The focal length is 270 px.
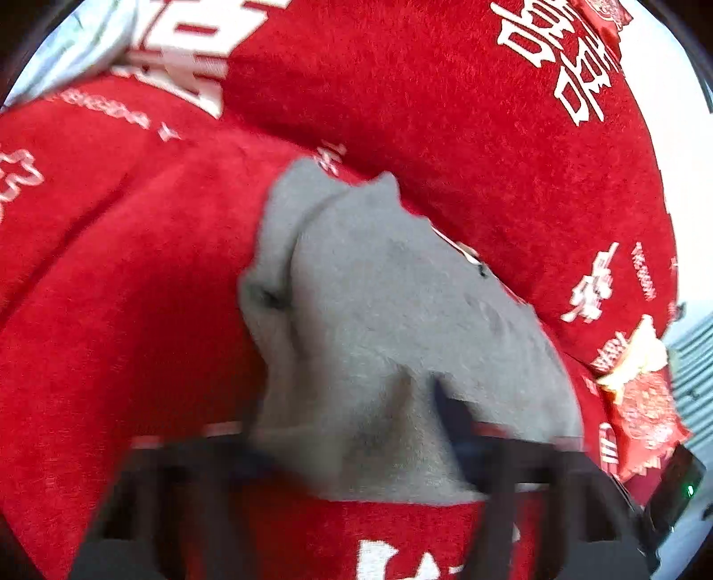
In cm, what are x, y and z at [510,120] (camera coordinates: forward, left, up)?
(25.2, -19.2, 23.3)

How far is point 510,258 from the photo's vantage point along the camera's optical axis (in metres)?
0.387

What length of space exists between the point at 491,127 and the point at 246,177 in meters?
0.287

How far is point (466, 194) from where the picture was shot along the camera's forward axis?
31.7 centimetres

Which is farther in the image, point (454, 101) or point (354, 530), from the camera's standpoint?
point (454, 101)

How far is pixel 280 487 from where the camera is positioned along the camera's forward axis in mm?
93

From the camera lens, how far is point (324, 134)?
0.932 ft

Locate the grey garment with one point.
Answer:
(392, 312)

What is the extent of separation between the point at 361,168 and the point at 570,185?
32.4cm

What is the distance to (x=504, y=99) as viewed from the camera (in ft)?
0.777

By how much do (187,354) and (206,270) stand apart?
0.169 feet

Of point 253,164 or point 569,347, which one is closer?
point 253,164

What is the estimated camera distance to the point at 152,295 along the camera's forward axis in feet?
0.359

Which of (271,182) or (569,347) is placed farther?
(569,347)

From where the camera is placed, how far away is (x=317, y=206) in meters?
0.184

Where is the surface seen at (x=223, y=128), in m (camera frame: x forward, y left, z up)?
(0.274, 0.178, 0.230)

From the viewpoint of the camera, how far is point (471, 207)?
0.330m

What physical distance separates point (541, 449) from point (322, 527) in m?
0.095
